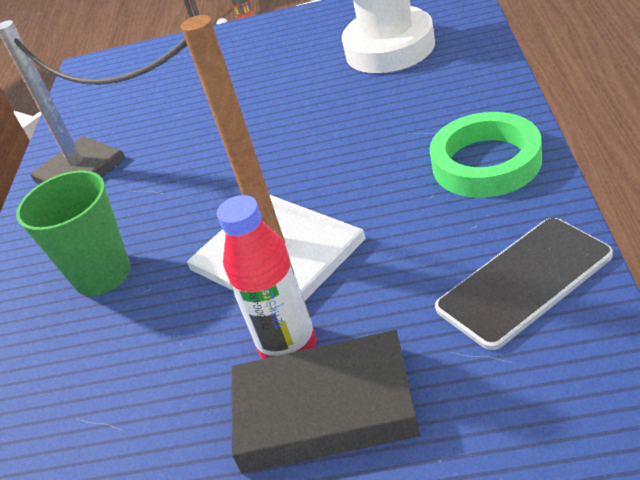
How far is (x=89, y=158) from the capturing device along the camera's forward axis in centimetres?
94.0

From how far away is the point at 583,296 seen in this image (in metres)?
0.641

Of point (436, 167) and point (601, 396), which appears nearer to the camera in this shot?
point (601, 396)

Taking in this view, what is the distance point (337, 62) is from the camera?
39.76 inches

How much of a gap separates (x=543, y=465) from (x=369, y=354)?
149 mm

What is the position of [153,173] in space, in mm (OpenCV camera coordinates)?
(-190, -76, 913)

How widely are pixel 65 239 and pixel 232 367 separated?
0.670 feet

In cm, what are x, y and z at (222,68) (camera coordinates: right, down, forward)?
(-7.6, -13.3, 62.1)

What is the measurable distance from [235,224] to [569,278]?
277mm

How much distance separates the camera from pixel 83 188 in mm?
771

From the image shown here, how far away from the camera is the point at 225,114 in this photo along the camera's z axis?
0.643 metres

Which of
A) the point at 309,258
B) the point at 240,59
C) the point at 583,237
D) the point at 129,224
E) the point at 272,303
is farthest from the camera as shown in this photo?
the point at 240,59

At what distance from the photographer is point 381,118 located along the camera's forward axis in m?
0.894

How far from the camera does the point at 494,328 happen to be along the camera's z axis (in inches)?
24.66

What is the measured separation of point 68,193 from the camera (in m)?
0.774

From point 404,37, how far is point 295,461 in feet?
1.817

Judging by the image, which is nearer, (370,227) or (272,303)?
(272,303)
